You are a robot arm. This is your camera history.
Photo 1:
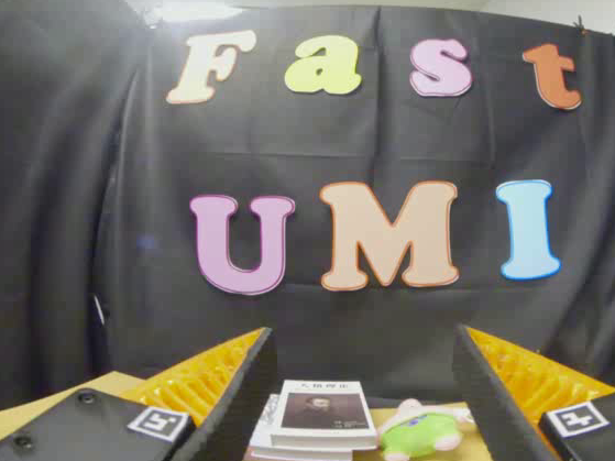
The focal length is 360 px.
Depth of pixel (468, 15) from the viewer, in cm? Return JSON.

{"estimate_cm": 94.6}

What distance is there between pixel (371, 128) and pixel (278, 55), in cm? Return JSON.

{"estimate_cm": 44.3}

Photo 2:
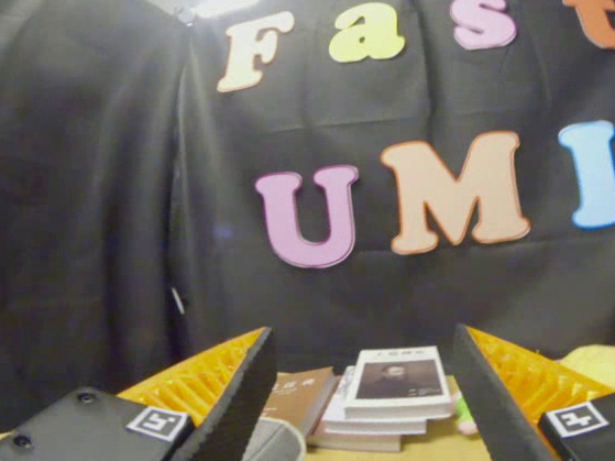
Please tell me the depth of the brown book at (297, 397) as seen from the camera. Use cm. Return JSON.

{"estimate_cm": 61.8}

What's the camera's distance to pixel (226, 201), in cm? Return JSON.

{"estimate_cm": 111.3}

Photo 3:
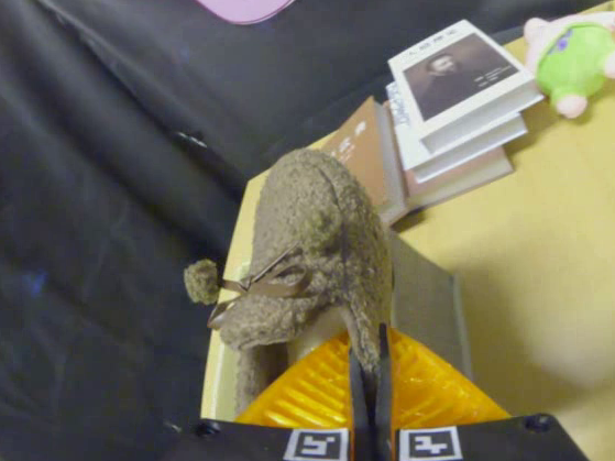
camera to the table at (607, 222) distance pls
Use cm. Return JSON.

{"estimate_cm": 29.5}

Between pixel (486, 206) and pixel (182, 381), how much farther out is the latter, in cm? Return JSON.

{"estimate_cm": 37.6}

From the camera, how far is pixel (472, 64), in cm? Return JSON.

{"estimate_cm": 41.2}

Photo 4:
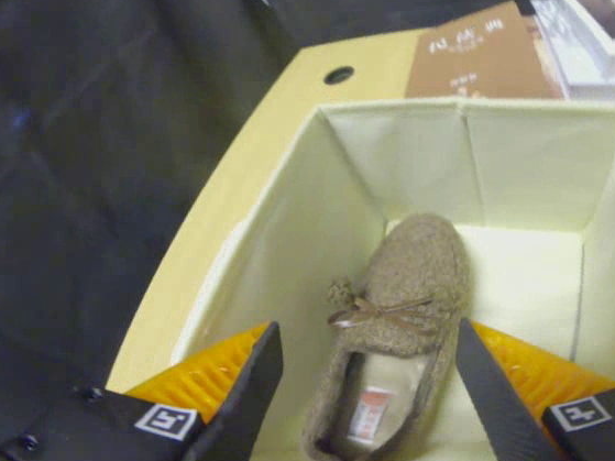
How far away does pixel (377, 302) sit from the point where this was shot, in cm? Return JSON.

{"estimate_cm": 25.7}

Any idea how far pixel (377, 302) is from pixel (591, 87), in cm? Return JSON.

{"estimate_cm": 30.3}

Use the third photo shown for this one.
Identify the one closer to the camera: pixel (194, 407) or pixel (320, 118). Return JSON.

{"estimate": "pixel (194, 407)"}

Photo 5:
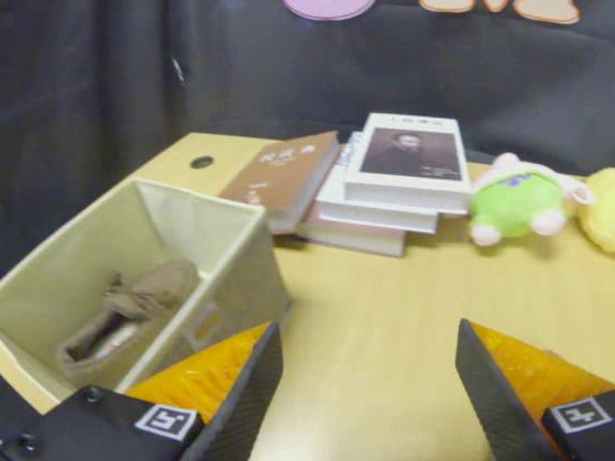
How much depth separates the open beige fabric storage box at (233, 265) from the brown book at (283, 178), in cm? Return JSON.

{"estimate_cm": 27.5}

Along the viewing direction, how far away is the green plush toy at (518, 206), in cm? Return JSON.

{"estimate_cm": 43.4}

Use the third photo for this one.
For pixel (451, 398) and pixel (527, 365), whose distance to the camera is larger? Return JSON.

{"estimate": "pixel (527, 365)"}

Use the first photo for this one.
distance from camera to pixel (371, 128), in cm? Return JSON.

{"estimate_cm": 97.1}

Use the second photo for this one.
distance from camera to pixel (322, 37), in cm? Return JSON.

{"estimate_cm": 99.7}

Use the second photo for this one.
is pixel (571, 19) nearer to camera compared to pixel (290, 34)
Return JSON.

{"estimate": true}

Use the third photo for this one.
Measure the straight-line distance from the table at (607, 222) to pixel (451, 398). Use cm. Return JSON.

{"estimate_cm": 35.5}

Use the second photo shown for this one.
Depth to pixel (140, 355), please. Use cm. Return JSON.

{"estimate_cm": 96.7}

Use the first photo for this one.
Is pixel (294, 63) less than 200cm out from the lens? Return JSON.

{"estimate": true}

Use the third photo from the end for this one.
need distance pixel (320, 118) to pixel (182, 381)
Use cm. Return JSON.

{"estimate_cm": 86.7}

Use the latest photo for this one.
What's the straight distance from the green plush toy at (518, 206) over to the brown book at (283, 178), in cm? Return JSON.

{"estimate_cm": 36.3}

